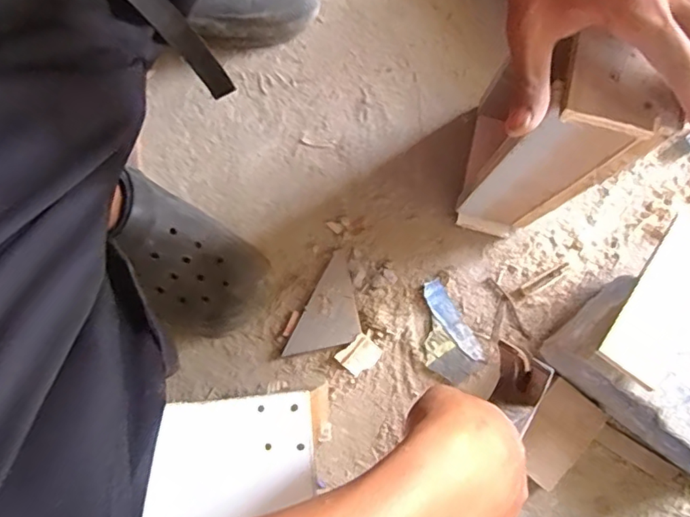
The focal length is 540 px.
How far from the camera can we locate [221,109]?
626mm

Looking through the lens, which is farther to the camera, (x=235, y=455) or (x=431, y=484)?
(x=235, y=455)

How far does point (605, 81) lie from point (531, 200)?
18.4 cm

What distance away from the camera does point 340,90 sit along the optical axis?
0.62 metres

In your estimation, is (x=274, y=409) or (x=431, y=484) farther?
(x=274, y=409)

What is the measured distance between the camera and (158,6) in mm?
428

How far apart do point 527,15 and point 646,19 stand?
60 mm

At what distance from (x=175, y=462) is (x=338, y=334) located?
0.25 metres

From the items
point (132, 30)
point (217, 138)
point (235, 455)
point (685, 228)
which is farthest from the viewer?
point (217, 138)

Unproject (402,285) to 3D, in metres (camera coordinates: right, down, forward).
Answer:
(0.062, 0.029, 0.585)

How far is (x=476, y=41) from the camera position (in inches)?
24.34

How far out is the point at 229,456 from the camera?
0.36m

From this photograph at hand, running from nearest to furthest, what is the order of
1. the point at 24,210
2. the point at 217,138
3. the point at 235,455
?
the point at 24,210, the point at 235,455, the point at 217,138

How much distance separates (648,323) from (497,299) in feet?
0.48

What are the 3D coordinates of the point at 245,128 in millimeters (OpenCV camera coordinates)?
(-113, -149, 622)

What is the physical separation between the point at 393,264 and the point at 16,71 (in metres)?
0.37

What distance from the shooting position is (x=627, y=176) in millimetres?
587

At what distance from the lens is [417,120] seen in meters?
0.61

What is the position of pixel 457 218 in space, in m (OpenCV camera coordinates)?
(0.123, -0.044, 0.581)

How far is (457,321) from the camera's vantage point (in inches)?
22.57

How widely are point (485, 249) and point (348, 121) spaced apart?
0.21m

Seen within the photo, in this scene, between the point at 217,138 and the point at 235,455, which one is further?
the point at 217,138

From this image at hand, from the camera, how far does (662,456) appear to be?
538 millimetres
